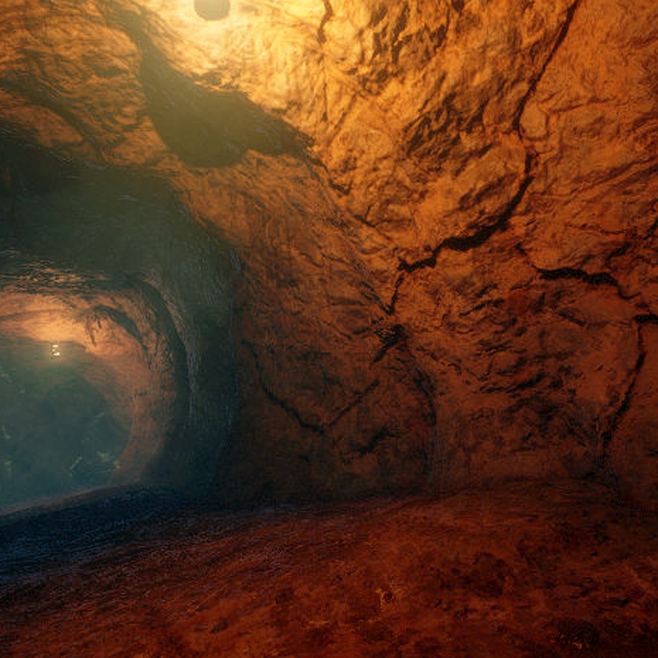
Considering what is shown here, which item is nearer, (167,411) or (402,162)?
(402,162)

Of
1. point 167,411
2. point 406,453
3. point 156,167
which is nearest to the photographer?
point 406,453

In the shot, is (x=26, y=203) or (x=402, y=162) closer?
(x=402, y=162)

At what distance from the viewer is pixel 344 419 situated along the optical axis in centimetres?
551

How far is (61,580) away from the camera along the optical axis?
3487 mm

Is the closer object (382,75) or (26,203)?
(382,75)

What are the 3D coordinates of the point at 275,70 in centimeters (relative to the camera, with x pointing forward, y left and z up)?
(420, 48, 229)

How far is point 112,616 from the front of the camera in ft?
8.51

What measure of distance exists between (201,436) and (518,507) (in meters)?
7.11

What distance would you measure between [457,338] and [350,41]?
2.65m

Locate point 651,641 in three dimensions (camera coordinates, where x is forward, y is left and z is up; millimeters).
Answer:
(1569, -1159, -1127)

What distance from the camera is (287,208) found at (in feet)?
19.1

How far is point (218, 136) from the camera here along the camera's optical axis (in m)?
5.53

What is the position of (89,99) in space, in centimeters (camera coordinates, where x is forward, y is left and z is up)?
(497, 255, 242)

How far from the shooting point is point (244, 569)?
2.89 m

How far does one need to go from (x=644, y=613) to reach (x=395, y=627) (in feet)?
3.25

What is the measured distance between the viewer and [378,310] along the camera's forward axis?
5290 mm

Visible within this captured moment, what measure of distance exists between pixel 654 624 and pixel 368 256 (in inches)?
149

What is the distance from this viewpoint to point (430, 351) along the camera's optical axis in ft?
15.0

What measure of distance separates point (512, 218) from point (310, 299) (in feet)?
9.01

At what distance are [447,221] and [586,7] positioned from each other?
5.41 ft

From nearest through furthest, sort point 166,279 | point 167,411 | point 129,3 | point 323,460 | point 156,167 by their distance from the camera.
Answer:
point 129,3 < point 323,460 < point 156,167 < point 166,279 < point 167,411

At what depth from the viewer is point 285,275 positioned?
621cm
